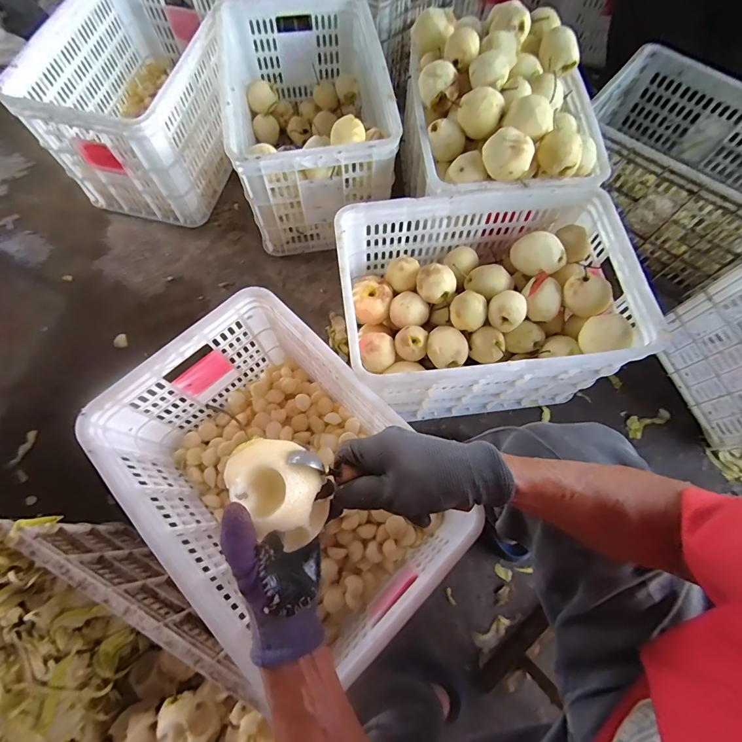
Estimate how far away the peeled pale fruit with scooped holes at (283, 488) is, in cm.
31.8
